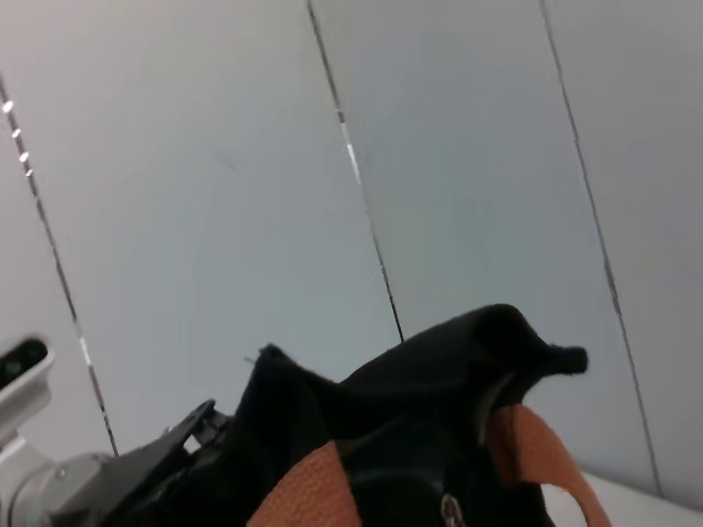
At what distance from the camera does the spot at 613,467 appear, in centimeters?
65 cm

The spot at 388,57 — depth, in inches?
32 in

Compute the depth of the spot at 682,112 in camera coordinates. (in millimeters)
502 mm

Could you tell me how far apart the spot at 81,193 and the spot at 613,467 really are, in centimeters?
66 cm

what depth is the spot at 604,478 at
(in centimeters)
67 cm

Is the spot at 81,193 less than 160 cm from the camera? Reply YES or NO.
YES

